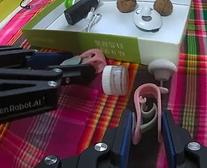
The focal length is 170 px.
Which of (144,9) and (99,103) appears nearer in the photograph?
(99,103)

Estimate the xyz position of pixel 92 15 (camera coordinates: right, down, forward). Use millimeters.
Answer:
(-21, -101, 237)

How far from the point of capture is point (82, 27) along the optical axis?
0.821ft

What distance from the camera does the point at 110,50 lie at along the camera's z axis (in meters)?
0.173

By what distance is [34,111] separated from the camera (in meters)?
0.096

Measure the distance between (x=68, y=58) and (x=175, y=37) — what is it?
0.424ft

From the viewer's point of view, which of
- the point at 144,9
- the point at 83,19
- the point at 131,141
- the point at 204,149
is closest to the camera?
the point at 204,149

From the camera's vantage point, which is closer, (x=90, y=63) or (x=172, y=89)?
(x=172, y=89)

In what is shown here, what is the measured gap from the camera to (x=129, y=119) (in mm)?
104

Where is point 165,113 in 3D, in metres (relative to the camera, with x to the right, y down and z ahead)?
(0.041, 0.021, 0.105)

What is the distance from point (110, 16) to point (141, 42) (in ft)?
0.422

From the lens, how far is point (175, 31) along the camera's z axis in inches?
7.29

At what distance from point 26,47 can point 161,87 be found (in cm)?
23.9

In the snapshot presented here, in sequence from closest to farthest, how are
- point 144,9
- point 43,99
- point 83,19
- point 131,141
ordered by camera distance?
1. point 43,99
2. point 131,141
3. point 144,9
4. point 83,19

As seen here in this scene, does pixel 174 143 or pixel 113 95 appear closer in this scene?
pixel 174 143

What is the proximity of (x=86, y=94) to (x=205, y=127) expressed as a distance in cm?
11.4

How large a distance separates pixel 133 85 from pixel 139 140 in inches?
2.17

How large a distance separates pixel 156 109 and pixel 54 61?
12.1cm

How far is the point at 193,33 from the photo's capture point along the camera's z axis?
17.9 centimetres

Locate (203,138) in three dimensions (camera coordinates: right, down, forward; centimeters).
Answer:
(7.5, 4.4, 10.7)

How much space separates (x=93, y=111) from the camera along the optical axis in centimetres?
15.4

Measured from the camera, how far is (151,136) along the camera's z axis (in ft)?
0.406

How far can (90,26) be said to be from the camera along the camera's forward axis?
239mm
